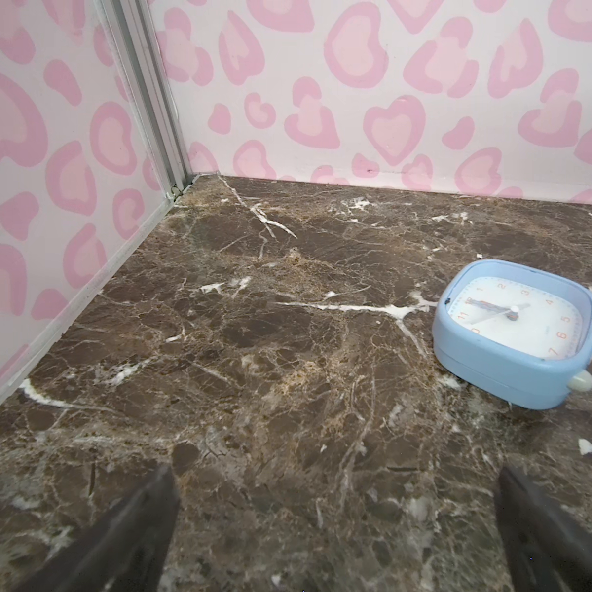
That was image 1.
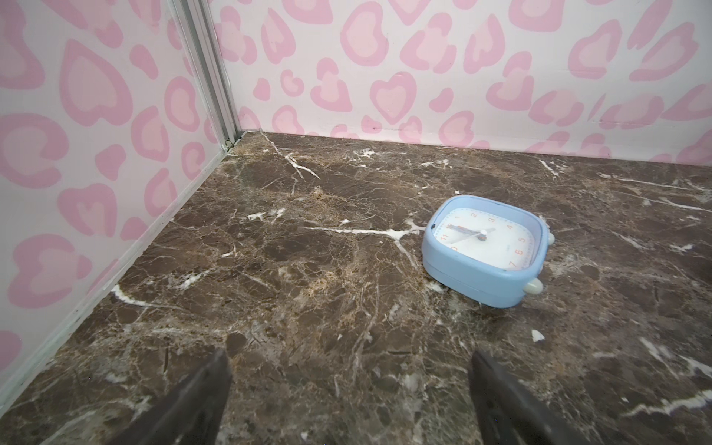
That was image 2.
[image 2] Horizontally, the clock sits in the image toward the right.
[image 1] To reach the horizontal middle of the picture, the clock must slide left.
